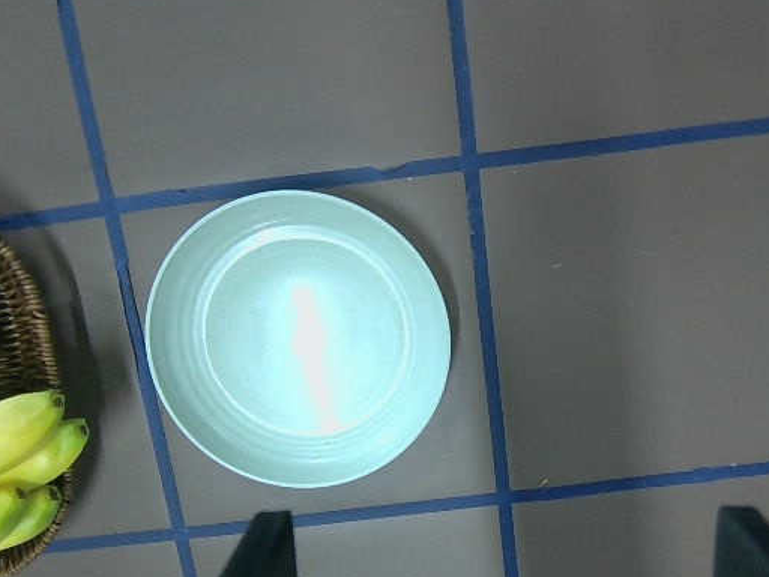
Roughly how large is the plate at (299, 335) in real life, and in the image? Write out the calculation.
Physical span: about 19.7 cm
Edge pixels: (146, 339), (449, 339)
Span in pixels = 449 - 146 = 303 px
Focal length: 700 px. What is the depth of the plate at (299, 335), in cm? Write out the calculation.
Depth = focal length * physical span / span in pixels = 700 * 19.7 / 303 = 45.5 cm
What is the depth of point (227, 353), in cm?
47.6
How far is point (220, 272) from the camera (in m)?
0.460
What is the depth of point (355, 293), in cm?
46.7
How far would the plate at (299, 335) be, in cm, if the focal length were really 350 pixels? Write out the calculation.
Depth = focal length * physical span / span in pixels = 350 * 19.7 / 303 = 22.8 cm
